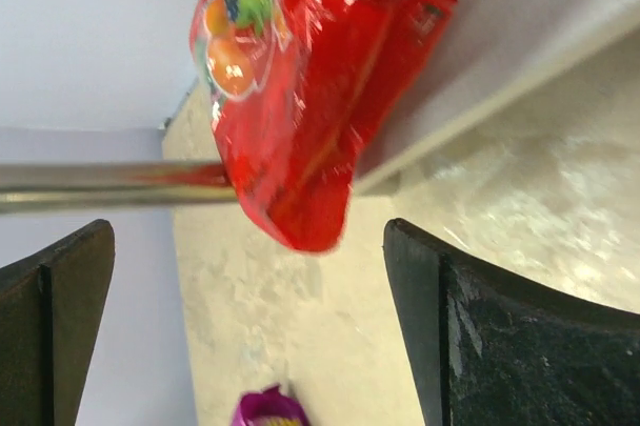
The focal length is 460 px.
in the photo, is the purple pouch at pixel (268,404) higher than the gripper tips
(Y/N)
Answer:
N.
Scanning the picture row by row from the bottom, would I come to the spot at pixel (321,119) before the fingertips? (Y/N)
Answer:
N.
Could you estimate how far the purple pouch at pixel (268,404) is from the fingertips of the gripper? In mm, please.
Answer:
304 mm.
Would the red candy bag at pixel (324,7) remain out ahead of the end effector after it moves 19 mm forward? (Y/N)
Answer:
Y.
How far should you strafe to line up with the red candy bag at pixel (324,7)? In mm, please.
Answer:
21 mm right.
